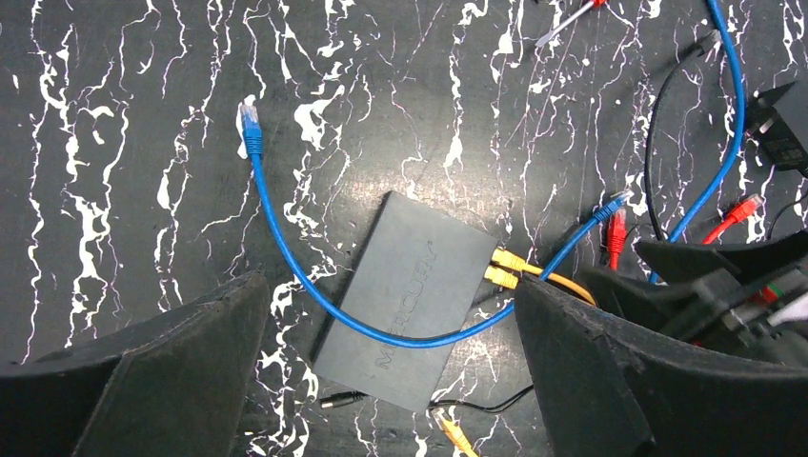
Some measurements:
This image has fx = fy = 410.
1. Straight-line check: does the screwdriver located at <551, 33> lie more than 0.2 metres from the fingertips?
yes
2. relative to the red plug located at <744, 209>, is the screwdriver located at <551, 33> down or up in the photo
up
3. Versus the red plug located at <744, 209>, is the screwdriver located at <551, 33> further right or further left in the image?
left
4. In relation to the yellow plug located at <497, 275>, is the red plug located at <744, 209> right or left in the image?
right
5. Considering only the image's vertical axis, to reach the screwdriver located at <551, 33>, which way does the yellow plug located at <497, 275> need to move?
up
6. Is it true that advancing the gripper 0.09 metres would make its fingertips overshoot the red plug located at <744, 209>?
no
